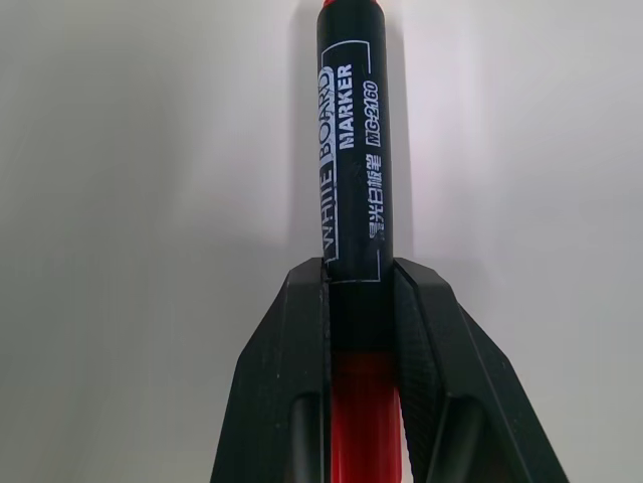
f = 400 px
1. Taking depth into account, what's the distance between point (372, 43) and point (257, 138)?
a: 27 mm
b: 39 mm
b
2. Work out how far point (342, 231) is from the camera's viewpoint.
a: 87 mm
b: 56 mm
a
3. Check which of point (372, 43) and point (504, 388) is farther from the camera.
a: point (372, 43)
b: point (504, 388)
a
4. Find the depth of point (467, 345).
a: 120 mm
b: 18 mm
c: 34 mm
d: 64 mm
d
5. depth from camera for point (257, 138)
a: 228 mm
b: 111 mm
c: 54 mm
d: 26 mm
b
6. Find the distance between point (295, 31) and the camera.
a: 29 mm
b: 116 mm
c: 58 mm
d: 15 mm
b
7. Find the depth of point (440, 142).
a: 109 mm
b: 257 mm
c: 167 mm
a
